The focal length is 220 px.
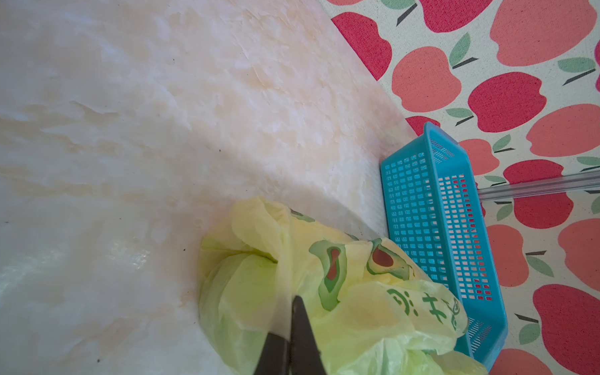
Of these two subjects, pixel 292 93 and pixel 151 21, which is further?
pixel 292 93

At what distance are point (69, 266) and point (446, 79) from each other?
0.708 m

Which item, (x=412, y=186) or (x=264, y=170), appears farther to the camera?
(x=412, y=186)

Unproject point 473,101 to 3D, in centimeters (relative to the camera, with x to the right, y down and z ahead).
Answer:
(43.9, -20.5, 58.1)

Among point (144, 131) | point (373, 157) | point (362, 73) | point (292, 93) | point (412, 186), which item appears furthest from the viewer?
point (362, 73)

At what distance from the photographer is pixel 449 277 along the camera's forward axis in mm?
315

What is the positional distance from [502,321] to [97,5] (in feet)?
2.398

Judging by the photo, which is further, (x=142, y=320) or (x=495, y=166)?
(x=495, y=166)

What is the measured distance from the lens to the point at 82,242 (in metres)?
0.149

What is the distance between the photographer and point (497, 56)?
0.485 m

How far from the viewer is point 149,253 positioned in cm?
17.3

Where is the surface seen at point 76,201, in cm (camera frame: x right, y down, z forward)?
(-15.6, 0.9, 14.9)

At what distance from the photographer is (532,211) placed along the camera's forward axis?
753mm

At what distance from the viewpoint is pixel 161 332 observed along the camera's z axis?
0.171 metres

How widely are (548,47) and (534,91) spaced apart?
0.105 metres

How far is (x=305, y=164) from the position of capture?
1.026 ft

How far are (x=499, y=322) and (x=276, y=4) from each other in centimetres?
66.8

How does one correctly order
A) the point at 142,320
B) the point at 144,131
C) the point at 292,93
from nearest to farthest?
the point at 142,320 → the point at 144,131 → the point at 292,93

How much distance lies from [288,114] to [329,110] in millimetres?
98

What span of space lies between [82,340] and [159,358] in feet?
0.171

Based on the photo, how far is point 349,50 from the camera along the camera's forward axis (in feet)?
1.541

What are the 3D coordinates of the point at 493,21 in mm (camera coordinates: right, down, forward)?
(372, -300, 437)

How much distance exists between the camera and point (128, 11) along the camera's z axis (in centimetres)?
19.2
